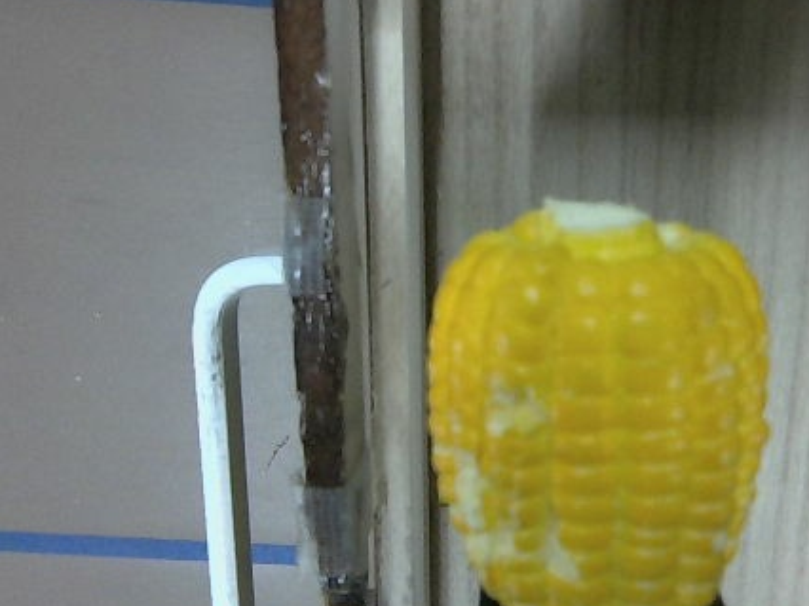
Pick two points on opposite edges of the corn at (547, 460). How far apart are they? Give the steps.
True size ≈ 4.6 cm
Edge pixels: (432, 460), (760, 460)
Size in pixels = 760 - 432 = 328 px
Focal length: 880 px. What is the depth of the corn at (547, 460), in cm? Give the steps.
Depth = focal length · true size / size in pixels = 880 · 4.6 / 328 = 12.3 cm
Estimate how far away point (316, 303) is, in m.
0.174
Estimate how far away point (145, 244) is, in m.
0.360
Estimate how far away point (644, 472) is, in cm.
11.4
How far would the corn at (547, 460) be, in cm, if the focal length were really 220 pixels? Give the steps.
Depth = focal length · true size / size in pixels = 220 · 4.6 / 328 = 3.1 cm
